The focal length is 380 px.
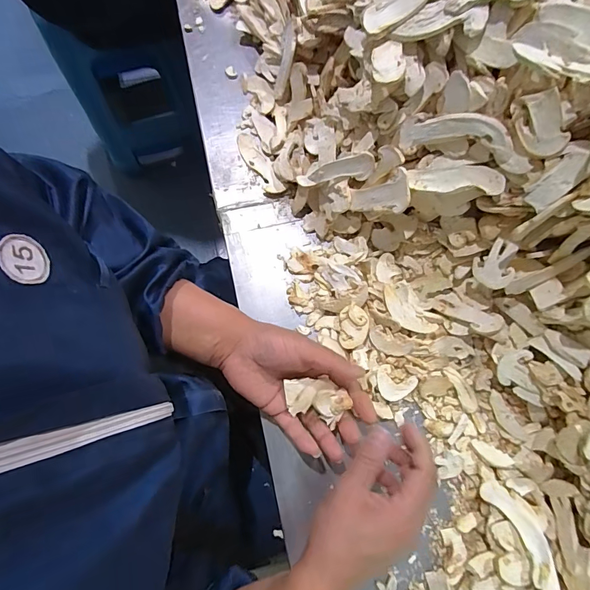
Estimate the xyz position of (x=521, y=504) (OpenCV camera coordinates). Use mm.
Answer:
(220, 203, 371)

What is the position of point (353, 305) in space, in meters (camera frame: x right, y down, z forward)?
(0.063, 0.012, 0.415)

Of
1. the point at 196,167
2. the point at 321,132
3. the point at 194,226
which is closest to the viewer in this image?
the point at 321,132

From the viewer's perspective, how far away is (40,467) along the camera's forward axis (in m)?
0.182

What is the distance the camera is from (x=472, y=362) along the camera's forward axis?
427 mm

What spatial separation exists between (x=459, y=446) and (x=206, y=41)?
59.2 centimetres

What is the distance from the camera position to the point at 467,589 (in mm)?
369

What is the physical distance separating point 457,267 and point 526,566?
29.1 centimetres

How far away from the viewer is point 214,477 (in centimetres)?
39.0

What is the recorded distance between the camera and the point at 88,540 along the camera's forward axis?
199 millimetres

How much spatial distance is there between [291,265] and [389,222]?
12.0cm

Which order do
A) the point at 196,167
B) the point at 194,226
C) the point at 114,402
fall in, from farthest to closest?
1. the point at 194,226
2. the point at 196,167
3. the point at 114,402

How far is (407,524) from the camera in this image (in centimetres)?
29.2

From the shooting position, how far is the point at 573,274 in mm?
366

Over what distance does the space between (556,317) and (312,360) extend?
235 mm

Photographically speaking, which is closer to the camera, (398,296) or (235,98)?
(398,296)

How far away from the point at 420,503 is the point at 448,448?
4.81 inches

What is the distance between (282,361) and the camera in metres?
0.359

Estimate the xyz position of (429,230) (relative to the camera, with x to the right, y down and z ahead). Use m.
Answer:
(0.149, -0.072, 0.422)

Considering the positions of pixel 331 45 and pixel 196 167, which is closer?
pixel 331 45

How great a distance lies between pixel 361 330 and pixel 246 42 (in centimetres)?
40.7

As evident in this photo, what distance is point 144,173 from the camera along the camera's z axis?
1.295 meters

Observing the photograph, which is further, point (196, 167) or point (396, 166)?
point (196, 167)
